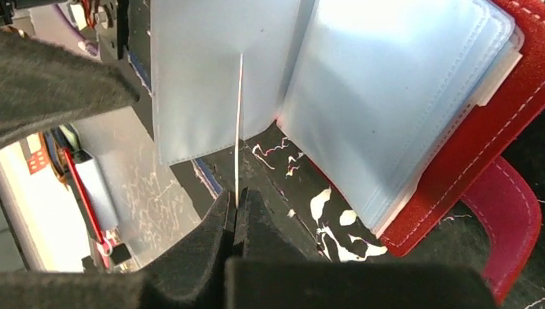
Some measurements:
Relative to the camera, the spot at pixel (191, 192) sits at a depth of 0.343 metres.
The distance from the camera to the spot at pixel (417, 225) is 0.155 metres.
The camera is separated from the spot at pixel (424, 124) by 0.130 metres.
